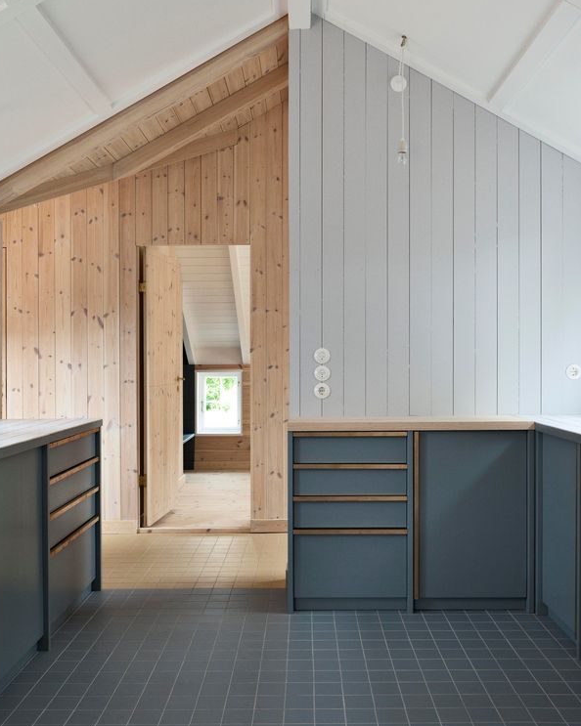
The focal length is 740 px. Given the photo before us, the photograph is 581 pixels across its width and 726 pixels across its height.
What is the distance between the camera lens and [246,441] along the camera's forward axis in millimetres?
7483

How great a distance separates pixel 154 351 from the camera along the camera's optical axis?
5063mm

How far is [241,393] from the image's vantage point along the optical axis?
7.52 metres

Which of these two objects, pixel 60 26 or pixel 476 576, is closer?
pixel 60 26

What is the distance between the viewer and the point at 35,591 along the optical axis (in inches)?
110

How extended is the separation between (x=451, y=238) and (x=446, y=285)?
0.23 metres

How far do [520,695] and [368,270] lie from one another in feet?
6.43

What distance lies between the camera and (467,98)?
3.61m

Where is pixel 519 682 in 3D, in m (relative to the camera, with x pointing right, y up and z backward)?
(0.80, -1.11, -2.60)

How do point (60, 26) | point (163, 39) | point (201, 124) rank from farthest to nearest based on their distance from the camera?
point (201, 124) → point (163, 39) → point (60, 26)

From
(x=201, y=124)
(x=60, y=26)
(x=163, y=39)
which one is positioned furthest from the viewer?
(x=201, y=124)

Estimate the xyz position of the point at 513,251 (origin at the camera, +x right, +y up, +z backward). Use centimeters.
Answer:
(109, 55, -362)

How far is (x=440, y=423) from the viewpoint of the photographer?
3.26 meters

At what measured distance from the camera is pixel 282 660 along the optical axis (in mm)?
2798

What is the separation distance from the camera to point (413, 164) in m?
3.63

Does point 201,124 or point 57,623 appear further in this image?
point 201,124

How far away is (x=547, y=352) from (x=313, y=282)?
119 cm

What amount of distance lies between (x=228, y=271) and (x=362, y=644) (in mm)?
3815

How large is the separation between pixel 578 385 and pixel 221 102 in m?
2.64

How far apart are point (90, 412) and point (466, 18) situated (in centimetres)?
336

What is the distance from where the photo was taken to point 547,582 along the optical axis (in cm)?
319

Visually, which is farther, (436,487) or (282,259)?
(282,259)

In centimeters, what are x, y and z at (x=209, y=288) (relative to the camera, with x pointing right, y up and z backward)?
(-70, 65, -642)
